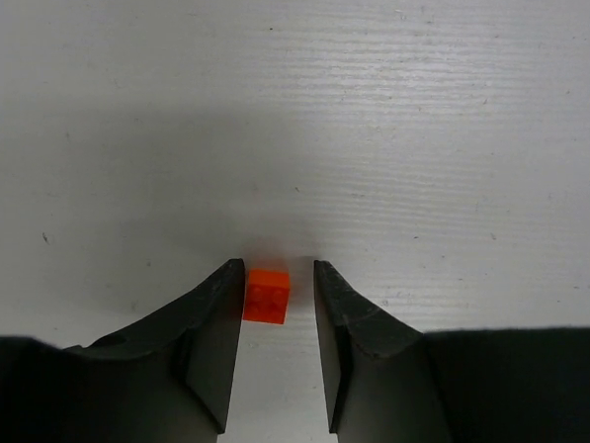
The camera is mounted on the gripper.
[INFO] the surface at (533, 119) z distance from camera: 14.2 cm
[INFO] the surface at (236, 197) z distance from camera: 14.4 cm
[INFO] the surface at (287, 99) z distance from camera: 13.6 cm
[INFO] the surface at (3, 245) z distance from camera: 14.4 cm
[INFO] the surface at (61, 33) z distance from camera: 12.7 cm
